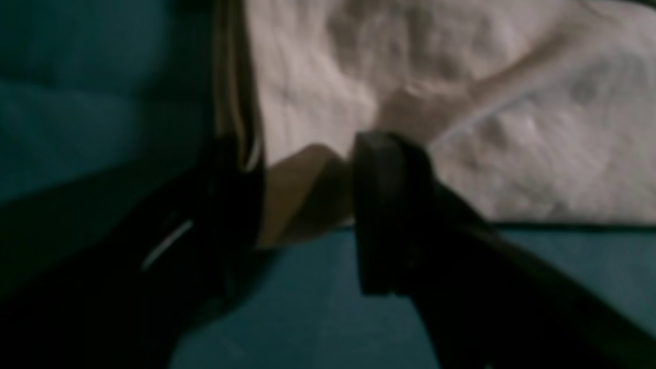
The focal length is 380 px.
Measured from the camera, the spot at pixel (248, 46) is 4 inches away.
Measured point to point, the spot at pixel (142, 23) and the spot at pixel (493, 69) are 4 inches apart.
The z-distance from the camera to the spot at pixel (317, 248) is 5 inches.
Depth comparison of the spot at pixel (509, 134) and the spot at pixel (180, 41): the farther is the spot at pixel (509, 134).
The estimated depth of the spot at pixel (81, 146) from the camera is 4 inches.
